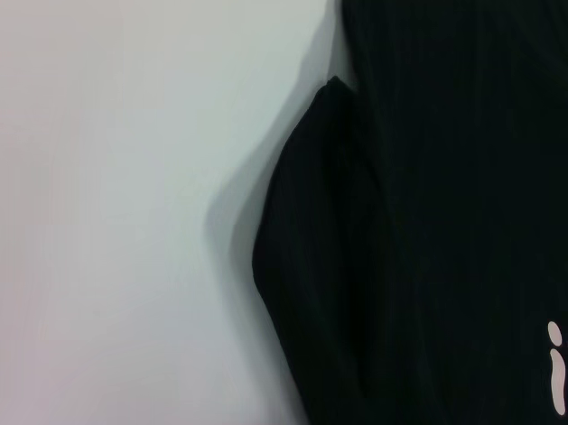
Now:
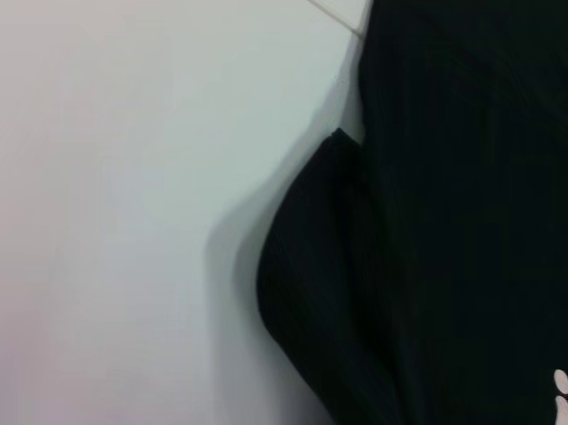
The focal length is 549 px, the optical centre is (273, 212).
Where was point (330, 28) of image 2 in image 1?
out of view
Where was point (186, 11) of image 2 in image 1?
out of view
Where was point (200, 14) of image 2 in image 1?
out of view
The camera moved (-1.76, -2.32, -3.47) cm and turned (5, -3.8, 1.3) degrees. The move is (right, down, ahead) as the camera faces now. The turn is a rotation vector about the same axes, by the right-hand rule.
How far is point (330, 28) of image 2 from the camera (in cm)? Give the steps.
Match in image 1: out of view, so can't triangulate
Estimated depth ≈ 31.9 cm
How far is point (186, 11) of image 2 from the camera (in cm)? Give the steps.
Match in image 1: out of view, so can't triangulate
Estimated depth ≈ 26.2 cm
